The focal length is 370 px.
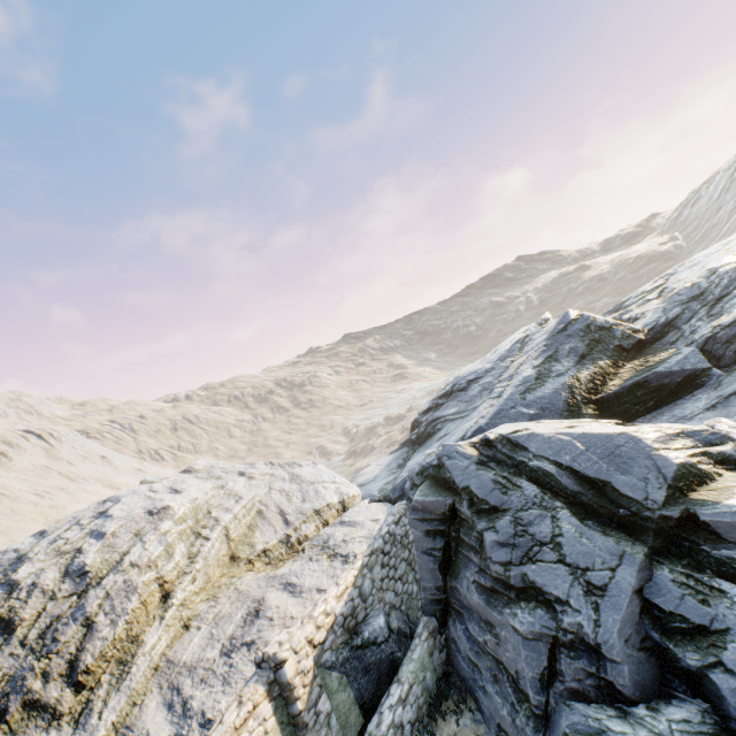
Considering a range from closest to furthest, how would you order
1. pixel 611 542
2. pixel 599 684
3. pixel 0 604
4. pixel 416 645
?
pixel 599 684
pixel 611 542
pixel 416 645
pixel 0 604

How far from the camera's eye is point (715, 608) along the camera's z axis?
5.45 metres

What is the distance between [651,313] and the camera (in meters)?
15.0

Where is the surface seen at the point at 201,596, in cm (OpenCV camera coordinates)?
(-484, 665, 1073)

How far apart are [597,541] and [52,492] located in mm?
55184

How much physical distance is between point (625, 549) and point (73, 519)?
18918mm

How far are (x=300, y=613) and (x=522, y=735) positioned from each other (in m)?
4.97

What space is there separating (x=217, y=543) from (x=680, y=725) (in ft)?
39.6

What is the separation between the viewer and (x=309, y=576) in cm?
1027

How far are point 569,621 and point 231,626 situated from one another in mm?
7898

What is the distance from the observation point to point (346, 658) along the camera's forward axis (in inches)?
298

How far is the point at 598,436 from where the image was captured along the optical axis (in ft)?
25.6

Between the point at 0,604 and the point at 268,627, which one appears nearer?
the point at 268,627

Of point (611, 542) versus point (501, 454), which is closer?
point (611, 542)

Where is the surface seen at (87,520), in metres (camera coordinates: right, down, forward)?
(-10.92, 5.94, 14.35)

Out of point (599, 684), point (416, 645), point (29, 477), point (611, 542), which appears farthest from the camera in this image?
point (29, 477)

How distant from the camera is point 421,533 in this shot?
9.20m

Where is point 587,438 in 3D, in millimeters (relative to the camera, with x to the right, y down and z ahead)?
(4690, 1514, 7879)

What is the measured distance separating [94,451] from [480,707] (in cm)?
7565

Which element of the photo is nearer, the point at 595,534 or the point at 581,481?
the point at 595,534

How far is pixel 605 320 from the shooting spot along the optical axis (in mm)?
14008

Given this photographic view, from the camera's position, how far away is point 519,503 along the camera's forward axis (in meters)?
7.55

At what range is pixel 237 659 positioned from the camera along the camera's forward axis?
8.02 m
